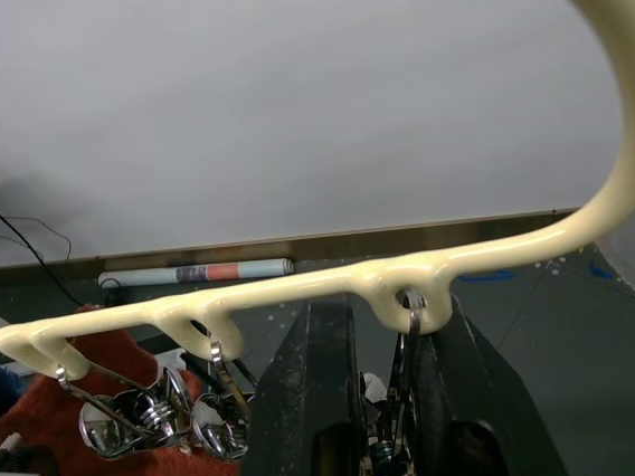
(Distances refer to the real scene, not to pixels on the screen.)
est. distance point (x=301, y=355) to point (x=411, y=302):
2.1 cm
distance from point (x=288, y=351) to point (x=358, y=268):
1.8 cm
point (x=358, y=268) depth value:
7.7 cm
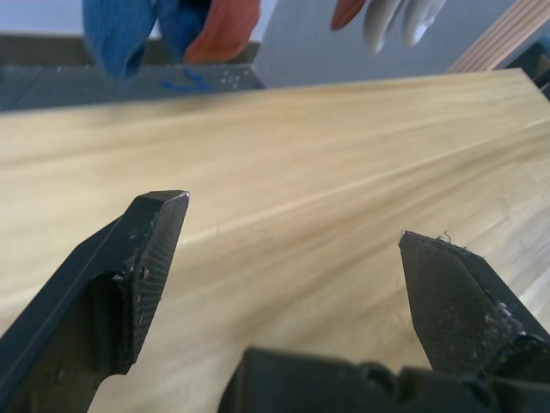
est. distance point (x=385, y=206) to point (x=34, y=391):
26.5 cm
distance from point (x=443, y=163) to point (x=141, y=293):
33.6 cm
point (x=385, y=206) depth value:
28.3 cm
